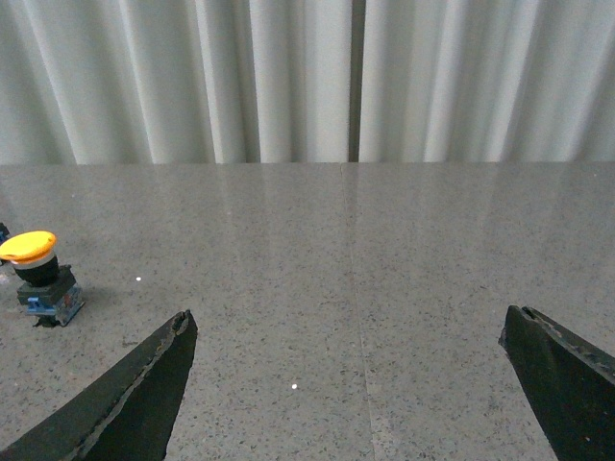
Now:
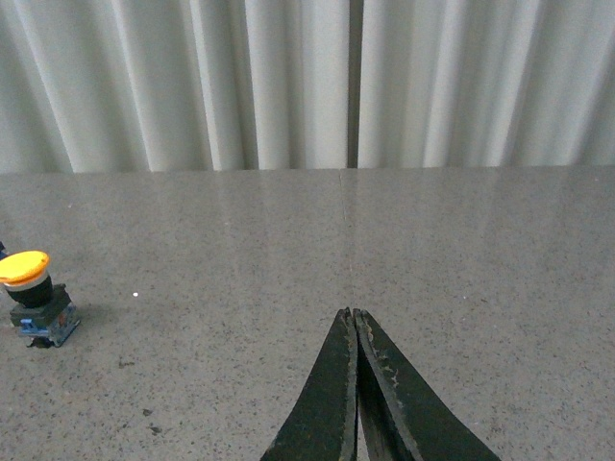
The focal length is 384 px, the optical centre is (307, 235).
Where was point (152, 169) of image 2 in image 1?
[155, 161]
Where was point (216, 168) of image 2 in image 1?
[218, 161]
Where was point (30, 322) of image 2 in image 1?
[36, 300]
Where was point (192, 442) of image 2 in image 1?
[195, 416]
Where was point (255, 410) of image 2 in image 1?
[256, 387]
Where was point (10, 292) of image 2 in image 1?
[17, 270]
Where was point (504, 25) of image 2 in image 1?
[504, 21]
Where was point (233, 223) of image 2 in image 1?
[235, 212]
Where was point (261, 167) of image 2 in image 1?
[263, 160]
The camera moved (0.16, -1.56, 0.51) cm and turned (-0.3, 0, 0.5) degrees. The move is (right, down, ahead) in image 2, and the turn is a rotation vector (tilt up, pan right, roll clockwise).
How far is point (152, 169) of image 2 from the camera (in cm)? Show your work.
In image 1: (155, 161)
Lens distortion: small
Without the rotation = (155, 161) rotated by (0.3, 0, -0.5) degrees = (154, 160)
Shift in y = 160 - 169 = -9 px, too small to triangulate
Depth by eye ≈ 69.4 cm
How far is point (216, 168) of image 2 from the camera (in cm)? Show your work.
In image 1: (218, 161)
Lens distortion: small
Without the rotation = (218, 161) rotated by (0.3, 0, -0.5) degrees = (217, 160)
Shift in y = 160 - 168 = -8 px, too small to triangulate
Depth by eye ≈ 69.6 cm
